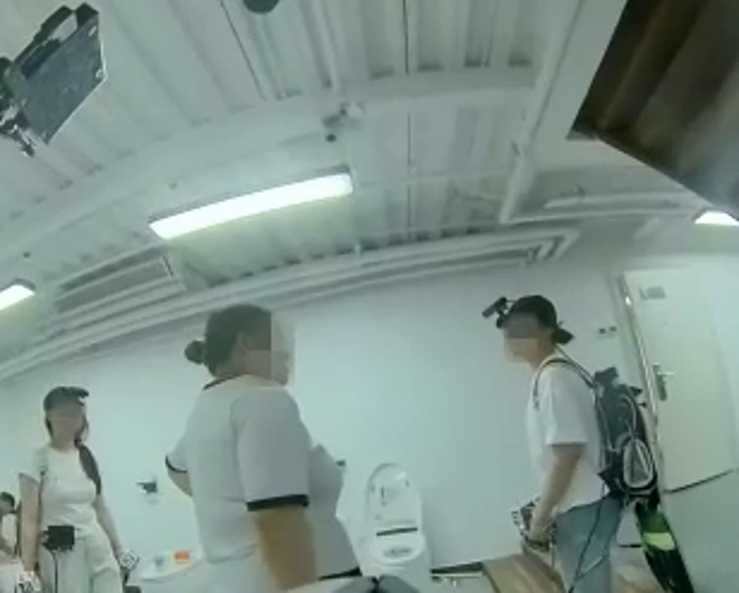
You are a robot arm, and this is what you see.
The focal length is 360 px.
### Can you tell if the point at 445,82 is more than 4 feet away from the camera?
yes

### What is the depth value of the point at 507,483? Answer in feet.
7.9

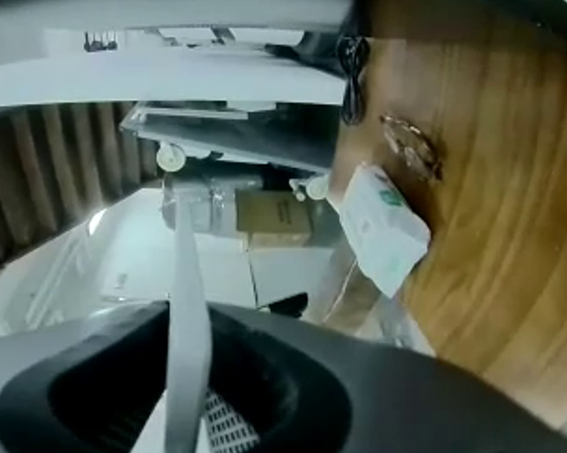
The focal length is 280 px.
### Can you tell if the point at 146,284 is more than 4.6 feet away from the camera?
yes

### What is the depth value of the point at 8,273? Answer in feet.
5.3

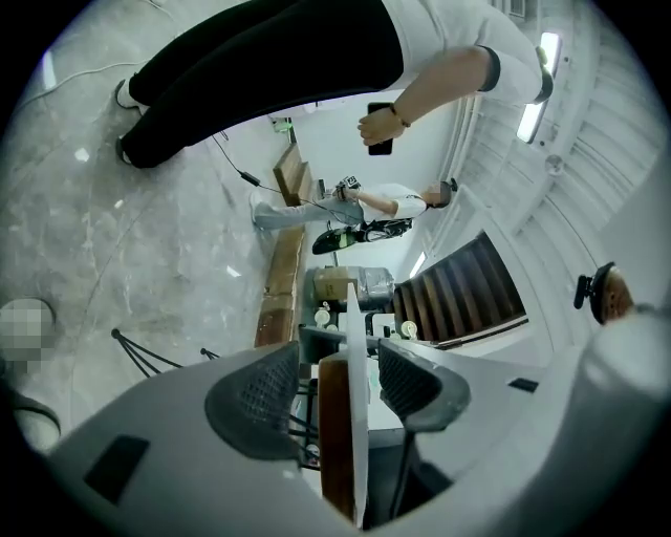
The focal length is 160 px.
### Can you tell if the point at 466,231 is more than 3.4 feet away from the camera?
yes

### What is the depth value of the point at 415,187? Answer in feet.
8.5

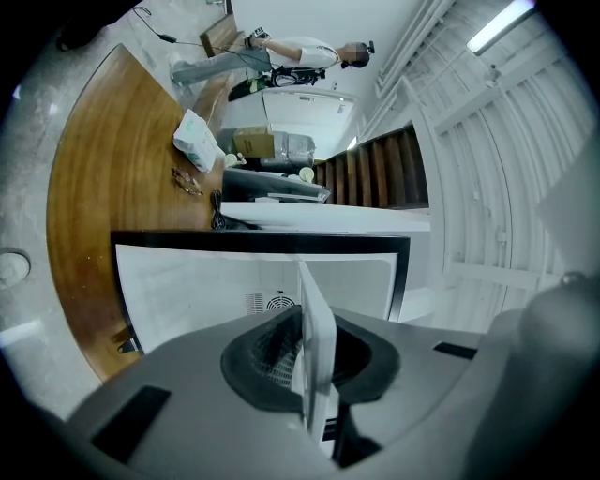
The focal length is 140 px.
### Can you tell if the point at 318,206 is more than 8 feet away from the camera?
no

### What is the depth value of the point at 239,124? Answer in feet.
5.0

